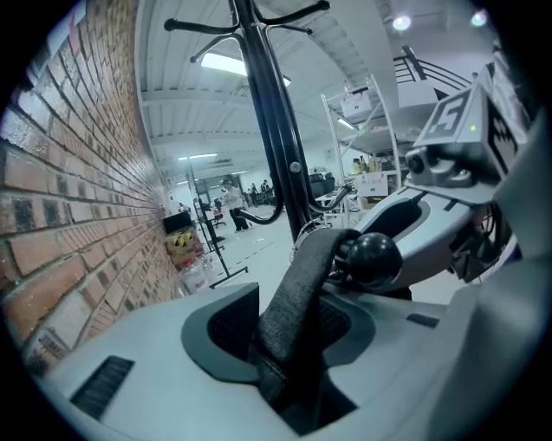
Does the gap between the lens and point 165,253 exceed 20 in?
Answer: yep
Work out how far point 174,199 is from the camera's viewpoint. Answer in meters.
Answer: 2.382
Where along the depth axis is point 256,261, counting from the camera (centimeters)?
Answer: 212.0
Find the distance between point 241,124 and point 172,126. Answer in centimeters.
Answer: 165.7
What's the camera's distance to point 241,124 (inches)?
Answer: 114.1
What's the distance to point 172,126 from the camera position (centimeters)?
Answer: 199.8
